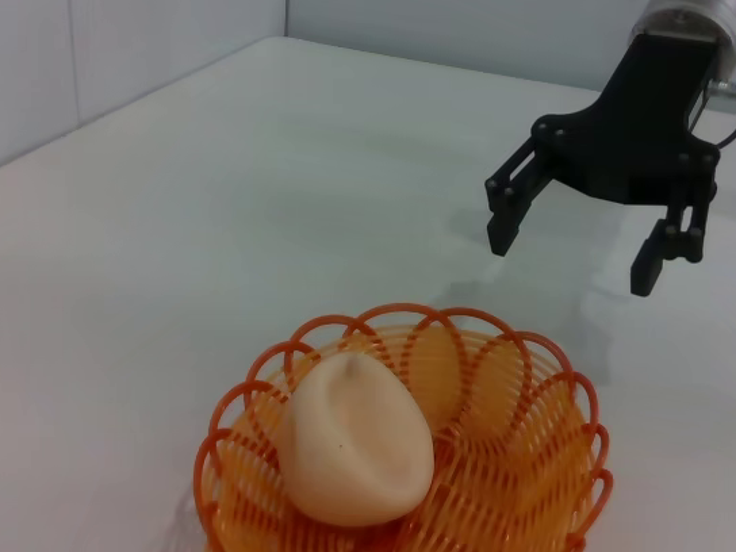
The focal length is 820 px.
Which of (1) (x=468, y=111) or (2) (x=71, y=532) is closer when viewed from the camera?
(2) (x=71, y=532)

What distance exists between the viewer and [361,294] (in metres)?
0.47

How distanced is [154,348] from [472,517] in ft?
0.58

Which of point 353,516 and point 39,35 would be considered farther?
point 39,35

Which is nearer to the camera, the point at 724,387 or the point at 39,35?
the point at 724,387

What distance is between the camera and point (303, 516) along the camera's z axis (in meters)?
0.30

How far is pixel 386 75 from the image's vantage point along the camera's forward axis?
85.4 centimetres

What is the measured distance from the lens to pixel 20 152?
0.58m

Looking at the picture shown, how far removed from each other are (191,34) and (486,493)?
566 millimetres

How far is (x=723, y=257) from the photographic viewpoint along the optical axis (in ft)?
1.83

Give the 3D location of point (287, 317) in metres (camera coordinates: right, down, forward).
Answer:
(-0.043, 0.022, 0.440)

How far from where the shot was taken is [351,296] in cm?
46.6

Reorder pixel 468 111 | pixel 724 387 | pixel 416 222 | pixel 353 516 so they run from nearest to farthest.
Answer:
1. pixel 353 516
2. pixel 724 387
3. pixel 416 222
4. pixel 468 111

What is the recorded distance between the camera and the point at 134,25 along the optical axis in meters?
0.67

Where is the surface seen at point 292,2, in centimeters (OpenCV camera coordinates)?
(-8.4, -30.8, 93.0)

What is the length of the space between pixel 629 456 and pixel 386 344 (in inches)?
4.69

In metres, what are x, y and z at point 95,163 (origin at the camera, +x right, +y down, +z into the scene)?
(-0.194, -0.081, 0.587)

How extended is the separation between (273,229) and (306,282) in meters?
0.07

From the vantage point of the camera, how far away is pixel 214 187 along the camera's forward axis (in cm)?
57.3

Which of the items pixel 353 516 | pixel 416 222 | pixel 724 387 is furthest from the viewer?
pixel 416 222

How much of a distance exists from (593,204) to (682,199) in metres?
0.23

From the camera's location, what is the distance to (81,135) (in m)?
0.63

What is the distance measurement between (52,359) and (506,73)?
2.120ft
